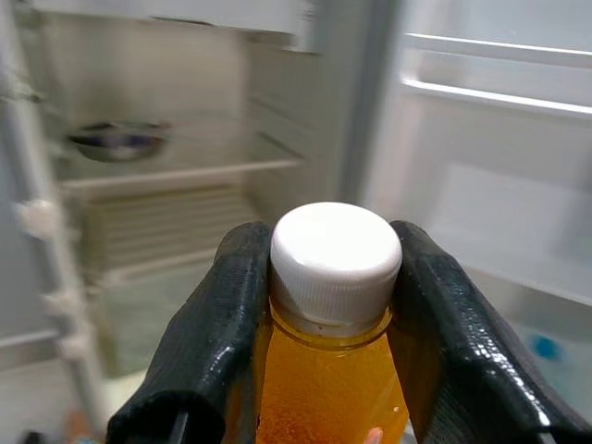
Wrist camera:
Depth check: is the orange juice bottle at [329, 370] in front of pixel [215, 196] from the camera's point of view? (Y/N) Y
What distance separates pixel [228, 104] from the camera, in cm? 87.3 cm
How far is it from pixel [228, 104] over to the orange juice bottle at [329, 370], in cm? 85.9 cm
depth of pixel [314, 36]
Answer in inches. 21.4 in
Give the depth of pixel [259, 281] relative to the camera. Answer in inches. 2.8 in
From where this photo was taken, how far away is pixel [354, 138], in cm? 53.2 cm
